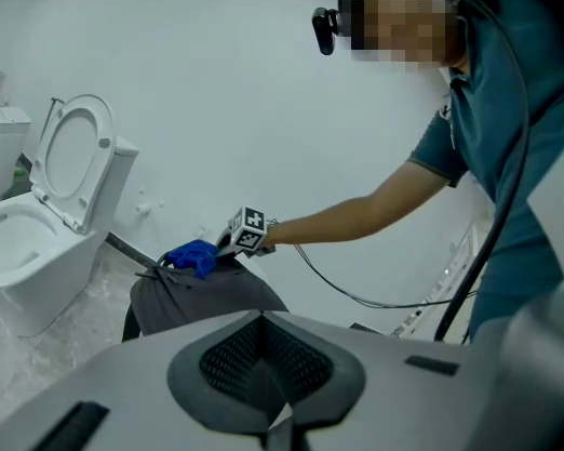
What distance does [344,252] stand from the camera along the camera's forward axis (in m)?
1.107

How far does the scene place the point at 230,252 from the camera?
0.423 meters

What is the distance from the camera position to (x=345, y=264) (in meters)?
1.143

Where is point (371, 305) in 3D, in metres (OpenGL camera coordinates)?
(0.853, -0.735, -1.369)

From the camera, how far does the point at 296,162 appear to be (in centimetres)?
87.6

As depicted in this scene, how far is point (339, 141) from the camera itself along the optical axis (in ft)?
2.902

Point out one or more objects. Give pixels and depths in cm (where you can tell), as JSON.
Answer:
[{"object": "backpack", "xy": [200, 302], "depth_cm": 25.3}, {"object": "cloth", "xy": [192, 259]}]

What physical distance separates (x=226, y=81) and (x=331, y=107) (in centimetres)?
58.5

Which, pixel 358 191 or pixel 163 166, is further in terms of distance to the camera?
pixel 358 191

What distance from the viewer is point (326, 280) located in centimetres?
112.8

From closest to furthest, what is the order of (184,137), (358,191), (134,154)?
(134,154)
(184,137)
(358,191)

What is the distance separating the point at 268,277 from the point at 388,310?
142.4cm

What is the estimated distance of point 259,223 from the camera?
0.388 meters

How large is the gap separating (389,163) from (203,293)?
1258 mm

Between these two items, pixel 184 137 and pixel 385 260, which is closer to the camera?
pixel 184 137

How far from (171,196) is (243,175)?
16.79 inches

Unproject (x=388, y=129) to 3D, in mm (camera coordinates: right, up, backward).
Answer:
(713, 628, -917)

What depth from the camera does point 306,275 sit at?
3.577 feet
